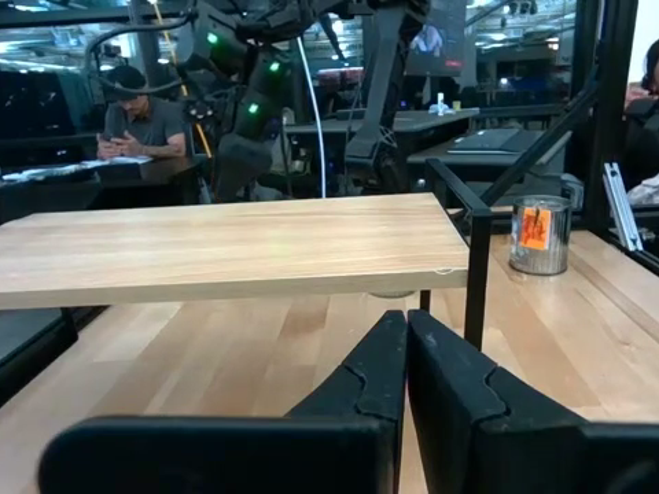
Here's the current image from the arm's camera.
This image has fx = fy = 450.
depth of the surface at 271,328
I'd say 0.498 m.

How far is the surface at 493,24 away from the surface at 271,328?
Close to 3.265 m.

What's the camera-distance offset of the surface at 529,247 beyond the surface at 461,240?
0.276 m farther.

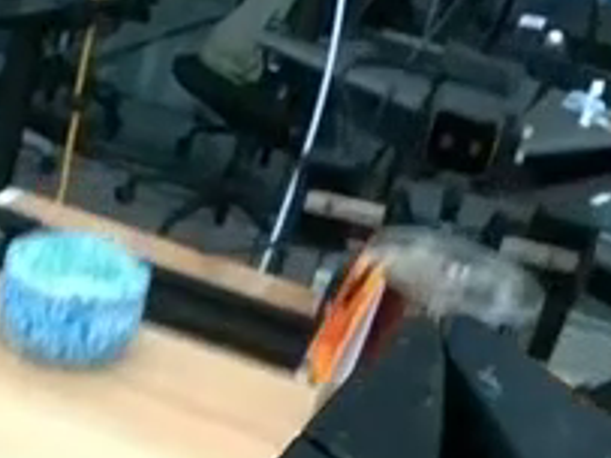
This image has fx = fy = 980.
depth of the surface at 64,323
I'd say 0.409 m.

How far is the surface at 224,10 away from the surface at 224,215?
Close to 0.754 m.

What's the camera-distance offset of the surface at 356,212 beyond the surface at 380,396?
0.509 m farther.

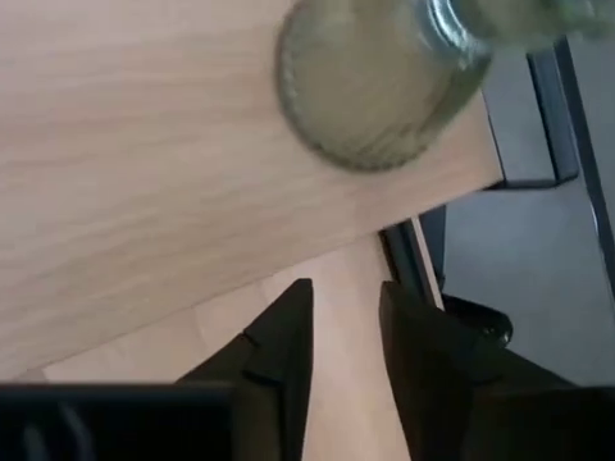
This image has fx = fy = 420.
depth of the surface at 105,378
I'd say 0.266 m.

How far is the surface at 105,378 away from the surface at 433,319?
Close to 0.254 m.

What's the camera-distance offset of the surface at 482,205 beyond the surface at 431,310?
1.346 m farther.

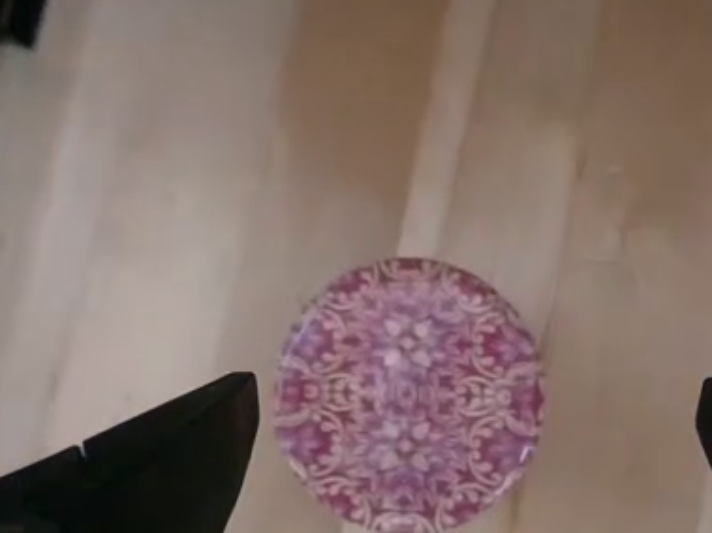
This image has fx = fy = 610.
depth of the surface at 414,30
I'd say 0.189 m.

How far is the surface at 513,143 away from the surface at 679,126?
Close to 0.048 m.

